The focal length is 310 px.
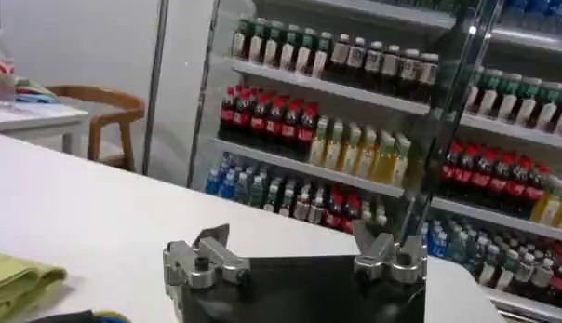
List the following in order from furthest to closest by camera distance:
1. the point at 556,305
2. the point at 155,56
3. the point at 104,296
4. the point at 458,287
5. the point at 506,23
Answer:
the point at 155,56 → the point at 556,305 → the point at 506,23 → the point at 458,287 → the point at 104,296

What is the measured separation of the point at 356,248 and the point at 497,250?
109.4 centimetres

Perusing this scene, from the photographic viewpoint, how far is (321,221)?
143.7 cm

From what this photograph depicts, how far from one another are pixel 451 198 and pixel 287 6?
1167mm

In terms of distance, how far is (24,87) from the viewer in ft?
3.667

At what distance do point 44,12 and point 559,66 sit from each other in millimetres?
2976

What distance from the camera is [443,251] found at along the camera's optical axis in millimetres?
1332

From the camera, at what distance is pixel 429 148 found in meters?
1.164

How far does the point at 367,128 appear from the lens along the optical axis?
139.0cm

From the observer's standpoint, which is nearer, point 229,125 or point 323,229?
point 323,229

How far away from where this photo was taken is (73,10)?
205.3cm

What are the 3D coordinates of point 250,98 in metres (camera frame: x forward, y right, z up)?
(1.413, -0.137, 0.288)

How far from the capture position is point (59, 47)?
2.139 m

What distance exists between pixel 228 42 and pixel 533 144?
5.028ft

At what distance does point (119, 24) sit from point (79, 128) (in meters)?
1.202

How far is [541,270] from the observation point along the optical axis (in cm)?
128.8

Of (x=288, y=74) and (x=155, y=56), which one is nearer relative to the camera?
(x=288, y=74)

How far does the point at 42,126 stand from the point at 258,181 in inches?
32.11

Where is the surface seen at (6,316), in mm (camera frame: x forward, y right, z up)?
(304, -270, -152)

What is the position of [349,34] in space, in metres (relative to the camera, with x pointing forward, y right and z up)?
(1.537, 0.342, 0.631)

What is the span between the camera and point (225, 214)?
60.5cm

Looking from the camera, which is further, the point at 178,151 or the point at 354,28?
the point at 178,151

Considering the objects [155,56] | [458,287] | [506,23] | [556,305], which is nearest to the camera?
[458,287]
